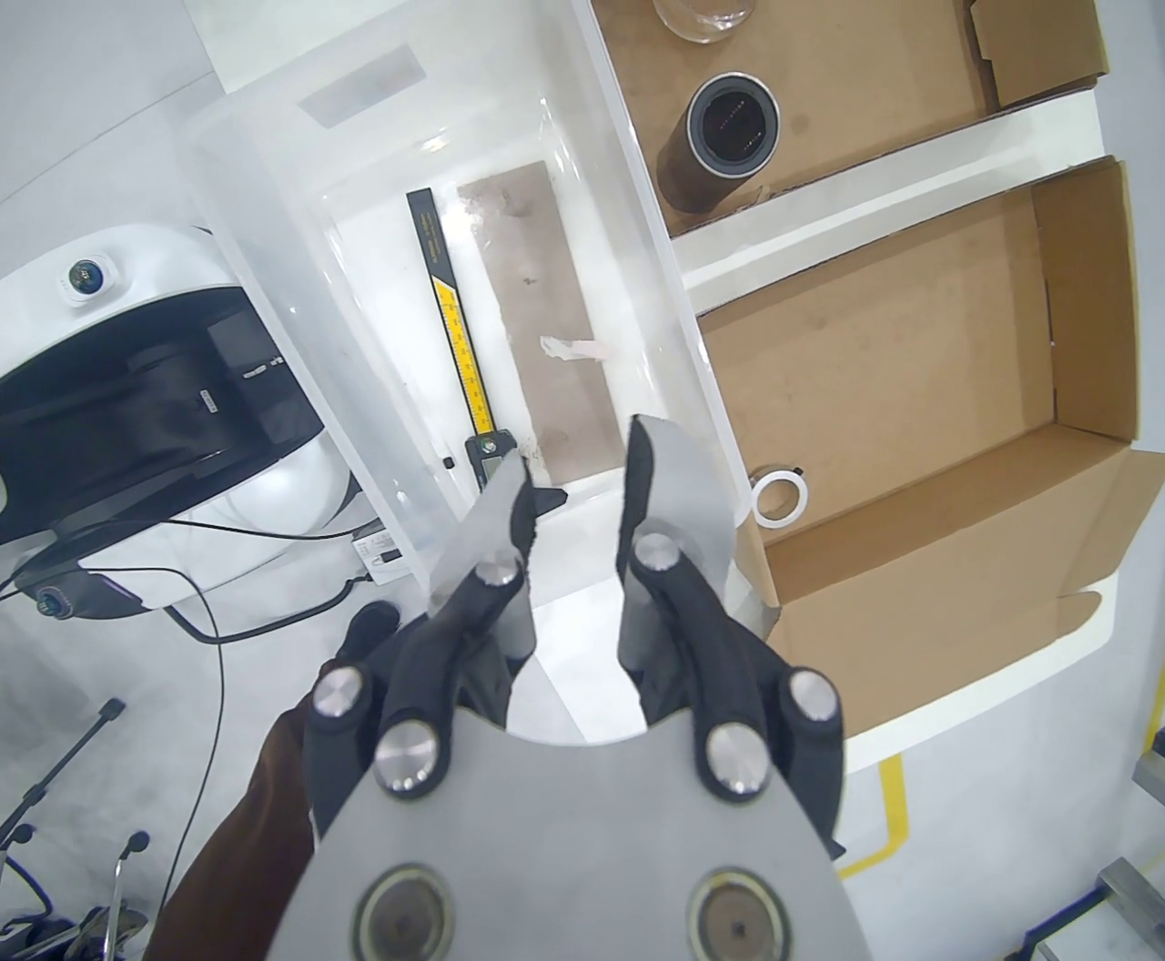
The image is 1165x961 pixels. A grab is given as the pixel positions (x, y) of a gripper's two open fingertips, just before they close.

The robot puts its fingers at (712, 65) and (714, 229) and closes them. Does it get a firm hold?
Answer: Yes

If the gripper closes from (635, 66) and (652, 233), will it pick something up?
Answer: No

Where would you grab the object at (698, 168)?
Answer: [[669, 96], [753, 197]]

